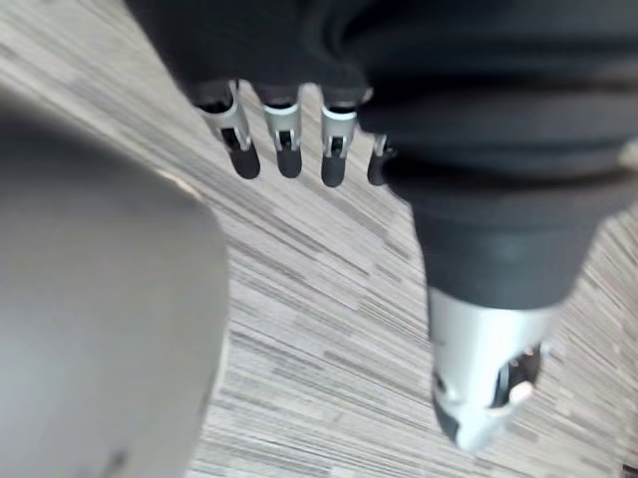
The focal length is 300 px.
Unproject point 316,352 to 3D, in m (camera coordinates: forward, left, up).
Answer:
(0.718, 0.023, -0.248)

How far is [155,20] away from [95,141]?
7.4 cm

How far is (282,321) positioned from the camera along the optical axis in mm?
687

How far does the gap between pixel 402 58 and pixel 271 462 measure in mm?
766

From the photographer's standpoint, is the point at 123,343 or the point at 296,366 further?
the point at 296,366

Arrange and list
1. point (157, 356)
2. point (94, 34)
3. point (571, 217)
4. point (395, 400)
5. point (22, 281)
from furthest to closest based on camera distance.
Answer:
point (395, 400)
point (94, 34)
point (157, 356)
point (22, 281)
point (571, 217)

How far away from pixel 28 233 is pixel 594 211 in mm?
139

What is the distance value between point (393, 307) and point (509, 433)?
65.8 centimetres

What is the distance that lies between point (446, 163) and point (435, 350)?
0.176 feet

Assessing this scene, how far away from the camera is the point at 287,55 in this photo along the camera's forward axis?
7.2cm

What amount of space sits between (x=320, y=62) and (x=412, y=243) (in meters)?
0.89

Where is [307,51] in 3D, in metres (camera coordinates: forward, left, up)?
(0.069, 0.004, 0.045)

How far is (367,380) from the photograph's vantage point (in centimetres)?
77.7

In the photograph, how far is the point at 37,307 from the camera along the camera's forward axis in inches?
3.32

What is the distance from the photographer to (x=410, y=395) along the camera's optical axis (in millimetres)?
837

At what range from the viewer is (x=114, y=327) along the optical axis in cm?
9.8

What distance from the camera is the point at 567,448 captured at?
3.860 feet

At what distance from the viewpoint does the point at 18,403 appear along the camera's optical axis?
0.08 meters

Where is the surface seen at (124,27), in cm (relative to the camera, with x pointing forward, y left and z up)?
(60.4, 40.6, 44.5)

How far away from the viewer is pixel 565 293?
0.07 meters

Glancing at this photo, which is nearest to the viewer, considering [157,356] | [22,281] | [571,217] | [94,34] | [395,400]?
[571,217]

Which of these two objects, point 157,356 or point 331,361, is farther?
point 331,361
